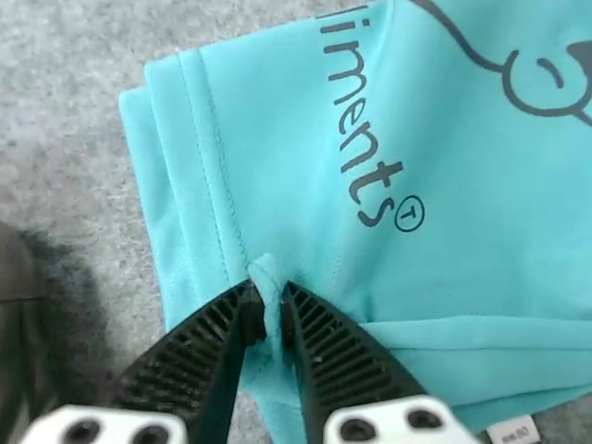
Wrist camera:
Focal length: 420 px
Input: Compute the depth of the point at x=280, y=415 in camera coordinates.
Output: 0.127 metres
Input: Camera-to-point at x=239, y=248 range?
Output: 0.130 metres
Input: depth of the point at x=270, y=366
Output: 0.123 metres
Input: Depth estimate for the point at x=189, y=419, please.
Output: 0.077 metres
